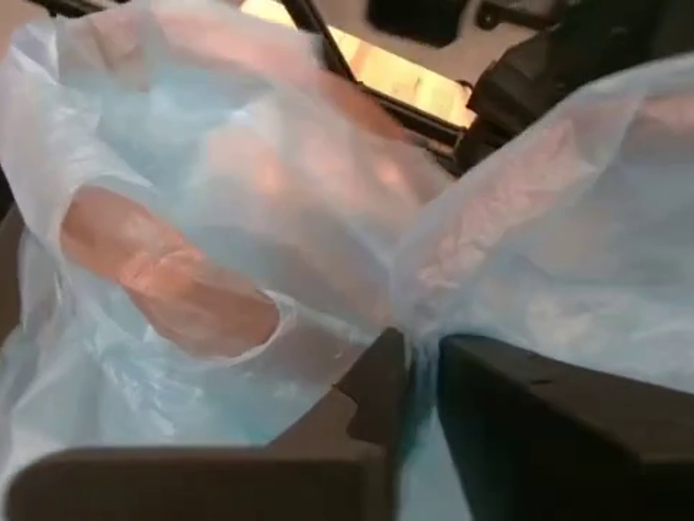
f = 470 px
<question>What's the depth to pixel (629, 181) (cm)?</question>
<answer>Roughly 11.7 centimeters.</answer>
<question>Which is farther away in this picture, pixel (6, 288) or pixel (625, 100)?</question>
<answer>Pixel (6, 288) is the farther one.</answer>
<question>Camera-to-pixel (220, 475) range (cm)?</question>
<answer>That's 3.4 centimeters.</answer>
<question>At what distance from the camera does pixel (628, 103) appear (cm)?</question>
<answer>Around 11.4 centimeters.</answer>
